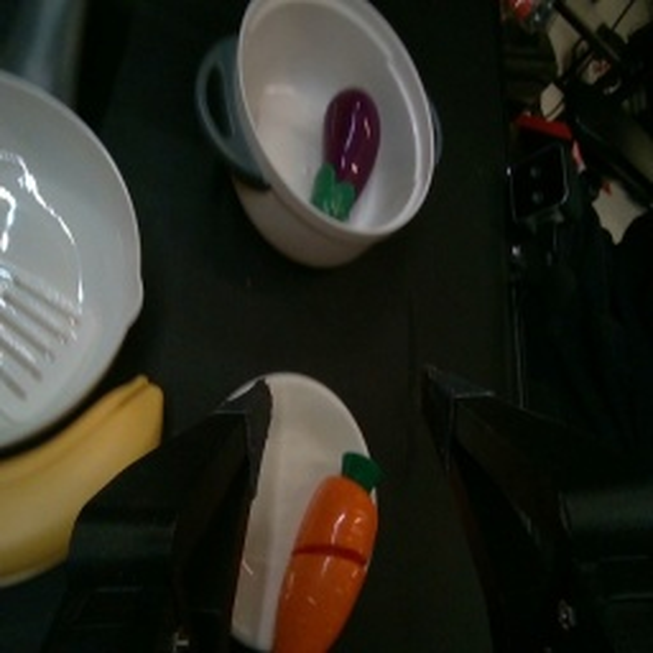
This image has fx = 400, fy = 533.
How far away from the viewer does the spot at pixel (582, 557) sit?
Roughly 7.0 centimetres.
